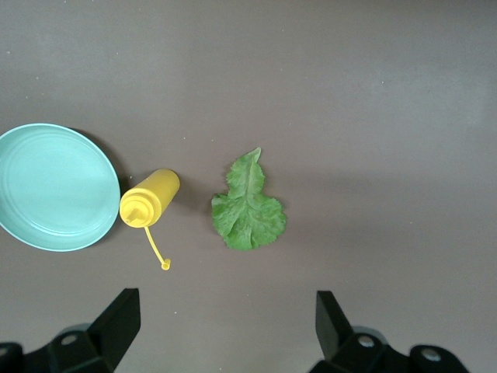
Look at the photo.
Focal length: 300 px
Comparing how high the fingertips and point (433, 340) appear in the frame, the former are higher.
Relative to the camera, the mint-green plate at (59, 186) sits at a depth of 18.2 in.
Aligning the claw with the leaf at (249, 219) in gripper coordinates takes 0.5 in right and 1.2 in down.
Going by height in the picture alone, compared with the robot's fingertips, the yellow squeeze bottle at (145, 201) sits higher.
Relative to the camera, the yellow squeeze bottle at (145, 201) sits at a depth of 13.1 in.
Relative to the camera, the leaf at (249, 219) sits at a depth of 19.4 in.
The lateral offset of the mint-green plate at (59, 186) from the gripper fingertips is 11.1 in left.
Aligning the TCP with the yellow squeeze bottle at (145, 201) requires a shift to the left.
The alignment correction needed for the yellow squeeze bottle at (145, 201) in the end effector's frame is 4.1 in left and 1.0 in up.
